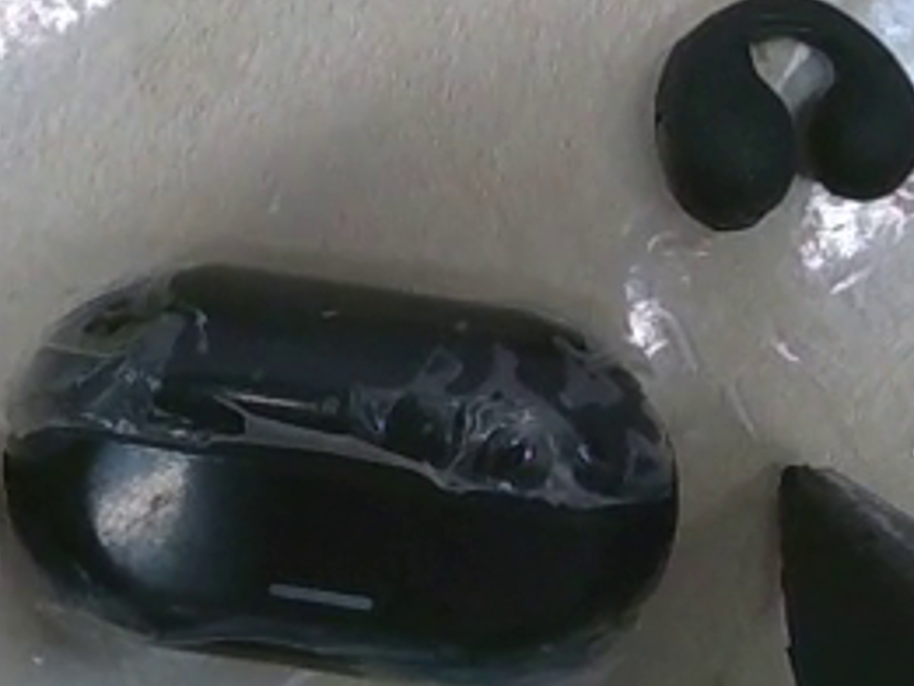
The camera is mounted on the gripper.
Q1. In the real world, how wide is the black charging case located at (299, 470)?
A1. 0.037 m

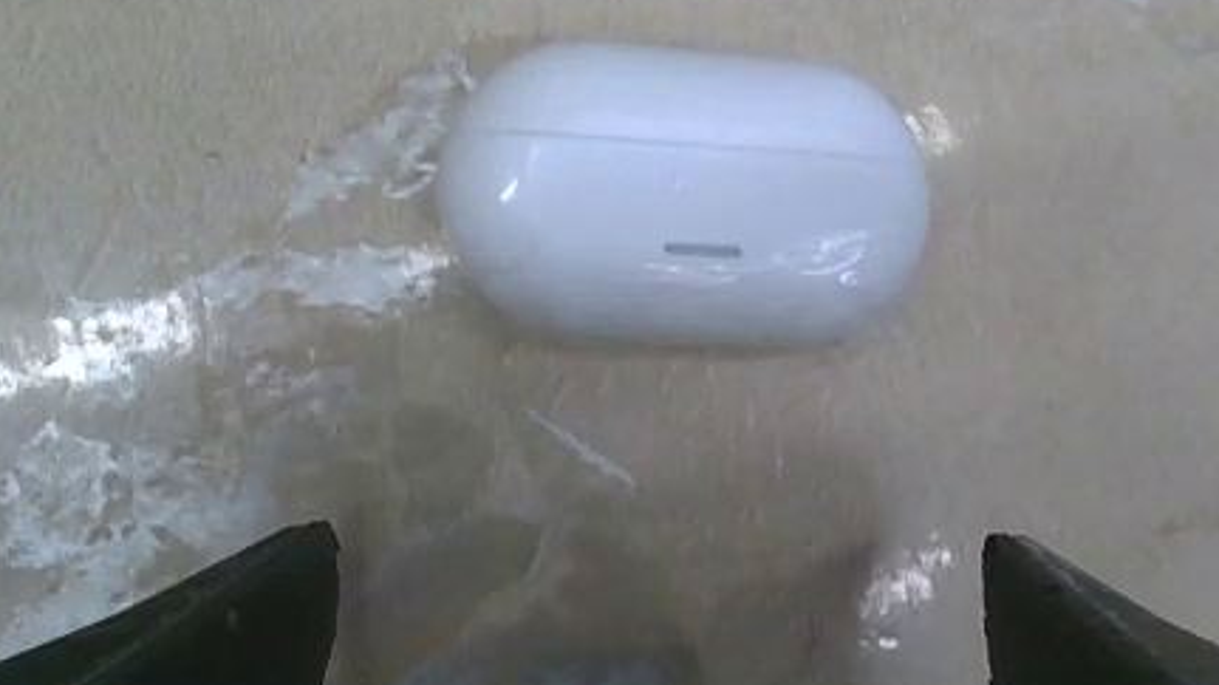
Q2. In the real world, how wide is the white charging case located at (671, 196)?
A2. 0.038 m

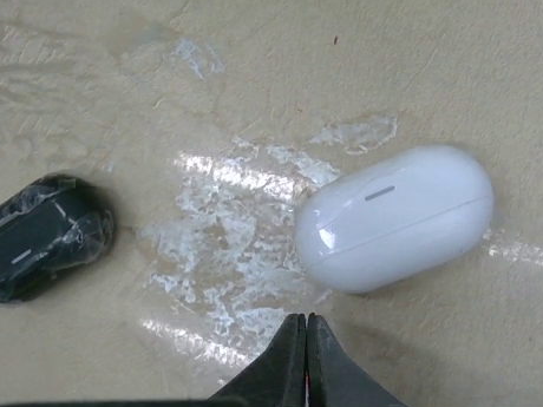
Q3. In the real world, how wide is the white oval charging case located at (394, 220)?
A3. 0.037 m

